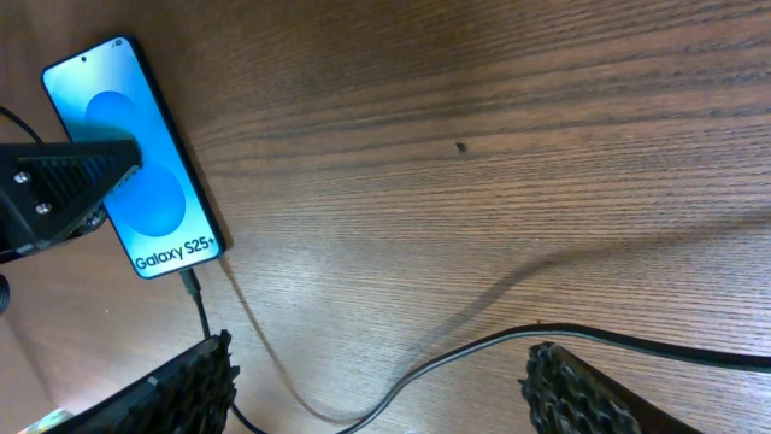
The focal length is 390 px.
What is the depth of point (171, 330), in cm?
38.2
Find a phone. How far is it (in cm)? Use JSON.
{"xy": [100, 86], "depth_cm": 26.4}
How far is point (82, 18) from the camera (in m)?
0.28
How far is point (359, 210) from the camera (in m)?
0.21
